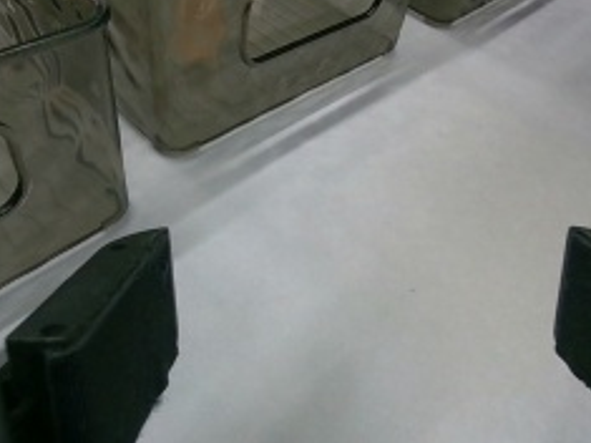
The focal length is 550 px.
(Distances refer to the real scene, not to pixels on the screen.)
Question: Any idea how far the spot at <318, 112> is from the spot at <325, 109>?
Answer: 0.4 cm

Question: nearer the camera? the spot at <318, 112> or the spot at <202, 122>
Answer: the spot at <202, 122>

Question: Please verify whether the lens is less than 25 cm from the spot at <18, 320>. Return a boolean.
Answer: true

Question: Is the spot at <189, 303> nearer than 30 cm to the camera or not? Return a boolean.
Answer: true

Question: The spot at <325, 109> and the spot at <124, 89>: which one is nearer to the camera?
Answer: the spot at <124, 89>

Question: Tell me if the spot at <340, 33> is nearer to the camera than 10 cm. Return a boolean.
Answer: false

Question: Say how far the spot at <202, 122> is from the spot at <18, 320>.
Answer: 9.5 cm

